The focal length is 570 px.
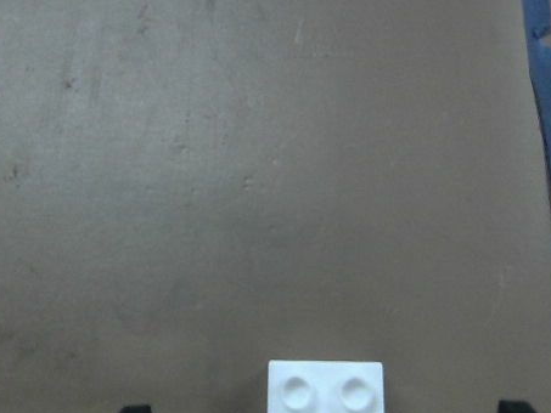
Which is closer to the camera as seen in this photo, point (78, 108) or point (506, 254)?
point (506, 254)

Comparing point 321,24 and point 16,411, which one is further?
point 321,24

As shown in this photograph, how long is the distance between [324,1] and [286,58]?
0.028 metres

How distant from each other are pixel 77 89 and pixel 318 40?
8.9cm

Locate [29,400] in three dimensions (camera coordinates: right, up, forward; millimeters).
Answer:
(-76, -60, 175)

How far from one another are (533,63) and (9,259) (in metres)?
0.193

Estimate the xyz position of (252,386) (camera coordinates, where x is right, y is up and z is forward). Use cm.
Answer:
(-0.7, -5.6, 17.4)

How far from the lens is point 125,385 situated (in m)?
0.175

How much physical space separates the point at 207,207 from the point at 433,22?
0.106m

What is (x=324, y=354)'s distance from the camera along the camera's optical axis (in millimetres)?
175

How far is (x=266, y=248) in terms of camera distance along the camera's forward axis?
0.609 ft

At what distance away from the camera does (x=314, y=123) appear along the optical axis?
19.7 cm

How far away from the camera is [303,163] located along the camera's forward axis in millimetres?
193

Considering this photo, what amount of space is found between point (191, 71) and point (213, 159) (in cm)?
3.5

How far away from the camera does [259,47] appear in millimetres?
207

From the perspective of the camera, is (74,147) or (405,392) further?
(74,147)

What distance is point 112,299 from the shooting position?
0.183 meters

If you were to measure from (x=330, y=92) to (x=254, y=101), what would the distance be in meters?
0.027

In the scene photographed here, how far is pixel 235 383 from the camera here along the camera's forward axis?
0.571 ft

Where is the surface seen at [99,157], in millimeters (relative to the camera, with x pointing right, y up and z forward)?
(-61, 17, 197)

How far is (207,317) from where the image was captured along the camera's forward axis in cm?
18.0
